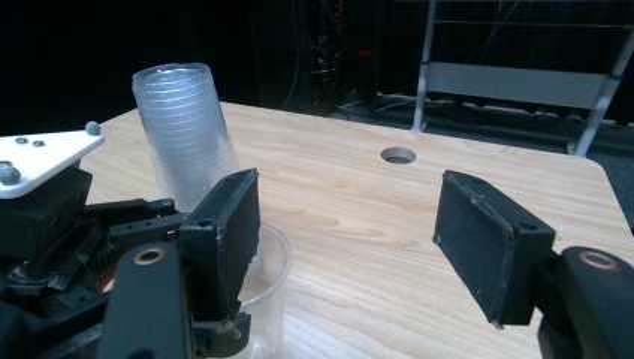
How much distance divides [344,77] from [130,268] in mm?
2251

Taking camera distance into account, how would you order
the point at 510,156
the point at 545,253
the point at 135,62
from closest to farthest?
the point at 545,253, the point at 510,156, the point at 135,62

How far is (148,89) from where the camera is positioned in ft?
0.64

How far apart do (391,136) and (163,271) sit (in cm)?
48.7

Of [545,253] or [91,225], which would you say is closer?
[545,253]

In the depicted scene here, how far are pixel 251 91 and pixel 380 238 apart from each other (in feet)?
4.95

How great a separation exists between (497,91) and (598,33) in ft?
1.83

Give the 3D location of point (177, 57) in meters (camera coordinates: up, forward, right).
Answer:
(0.534, 1.422, -0.612)

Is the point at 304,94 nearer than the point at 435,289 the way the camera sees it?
No

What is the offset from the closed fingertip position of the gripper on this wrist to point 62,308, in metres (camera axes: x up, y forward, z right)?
(-0.052, 0.034, -0.124)

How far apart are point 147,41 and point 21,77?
0.46 meters

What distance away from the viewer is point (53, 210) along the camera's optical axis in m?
0.15

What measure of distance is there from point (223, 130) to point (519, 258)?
202mm

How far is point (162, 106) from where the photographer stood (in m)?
0.20

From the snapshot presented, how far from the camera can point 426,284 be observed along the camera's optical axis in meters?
0.28

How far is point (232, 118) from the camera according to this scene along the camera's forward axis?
0.61 meters

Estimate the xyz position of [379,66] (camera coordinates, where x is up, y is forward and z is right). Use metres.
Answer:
(0.583, 1.683, 0.324)

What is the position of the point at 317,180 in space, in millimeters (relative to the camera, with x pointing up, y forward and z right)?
(-1, 427, 2)

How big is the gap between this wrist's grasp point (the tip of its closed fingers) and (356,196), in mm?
283

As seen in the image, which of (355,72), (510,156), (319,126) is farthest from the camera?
(355,72)

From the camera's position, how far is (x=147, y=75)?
0.20 meters

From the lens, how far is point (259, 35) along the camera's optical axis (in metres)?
1.56

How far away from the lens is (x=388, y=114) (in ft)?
6.72

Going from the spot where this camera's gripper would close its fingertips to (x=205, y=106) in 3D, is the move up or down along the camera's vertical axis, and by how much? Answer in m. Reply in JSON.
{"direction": "up", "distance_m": 0.053}

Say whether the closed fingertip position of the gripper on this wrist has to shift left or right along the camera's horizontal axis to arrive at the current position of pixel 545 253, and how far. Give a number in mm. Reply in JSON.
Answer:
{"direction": "right", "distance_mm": 37}

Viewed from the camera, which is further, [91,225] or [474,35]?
[474,35]

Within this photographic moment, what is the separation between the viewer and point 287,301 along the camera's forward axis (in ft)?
0.90
